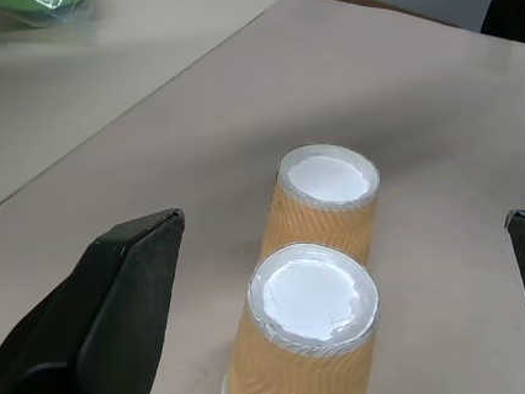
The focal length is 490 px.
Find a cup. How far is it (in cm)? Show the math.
Position in the image: (293, 392)
Edges: (235, 342), (369, 377)
Span in the image = √((369 − 235)² + (377 − 342)²) = 138 px
Physical span ≈ 5.5 cm
Depth = focal length × physical span ÷ span in the image = 490 × 5.5 ÷ 138 = 19.5 cm
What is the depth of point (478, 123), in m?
0.465
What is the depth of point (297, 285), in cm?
18.9
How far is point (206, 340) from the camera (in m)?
0.253
